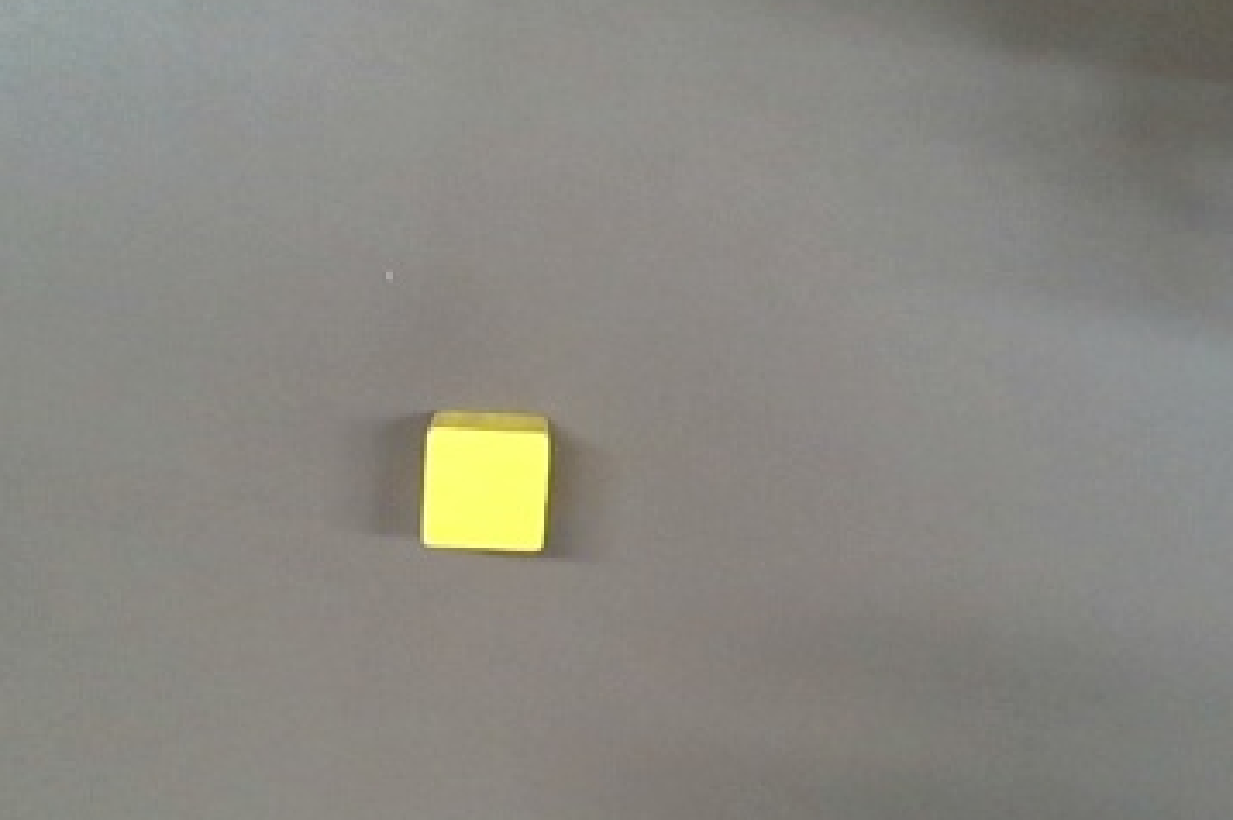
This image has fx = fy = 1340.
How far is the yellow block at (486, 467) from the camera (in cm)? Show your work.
Actual size ≈ 5.5 cm
Edges: (482, 547), (489, 413)
Size in the image = √((489 − 482)² + (547 − 413)²) = 134 px
Depth = focal length × actual size ÷ size in the image = 1340 × 5.5 ÷ 134 = 55.0 cm
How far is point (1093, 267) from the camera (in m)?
0.57
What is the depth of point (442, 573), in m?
0.59
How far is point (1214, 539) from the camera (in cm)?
59.4
